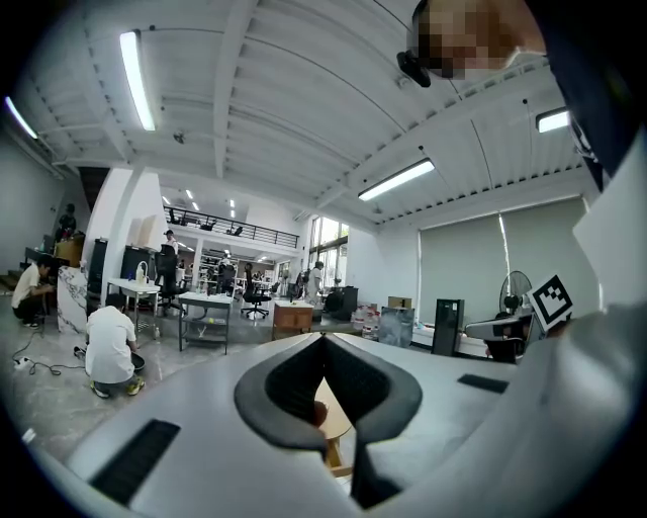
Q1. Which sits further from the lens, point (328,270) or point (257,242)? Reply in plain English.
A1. It's point (328,270).

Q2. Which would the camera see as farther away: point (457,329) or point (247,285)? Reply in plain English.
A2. point (247,285)

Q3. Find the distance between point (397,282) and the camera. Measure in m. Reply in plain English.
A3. Depth: 3.43 meters.

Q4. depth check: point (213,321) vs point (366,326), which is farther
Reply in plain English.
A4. The farther one is point (366,326).

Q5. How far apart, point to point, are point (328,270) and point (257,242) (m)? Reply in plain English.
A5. That's roughly 3.01 meters.

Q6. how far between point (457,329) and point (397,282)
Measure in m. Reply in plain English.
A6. About 1.76 meters.

